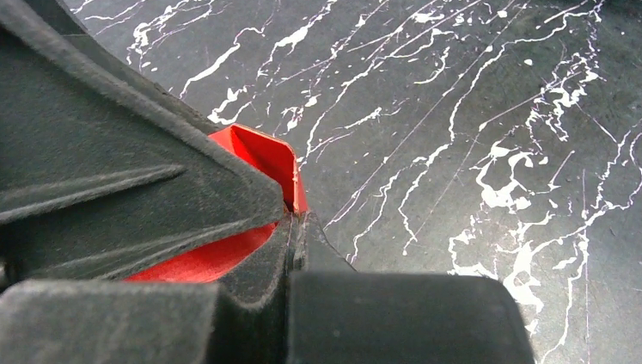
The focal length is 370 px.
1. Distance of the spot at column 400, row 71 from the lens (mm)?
259 millimetres.
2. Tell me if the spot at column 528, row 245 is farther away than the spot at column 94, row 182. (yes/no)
Yes.
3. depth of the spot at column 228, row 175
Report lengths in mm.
108 millimetres.
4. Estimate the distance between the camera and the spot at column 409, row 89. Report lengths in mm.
251 millimetres.
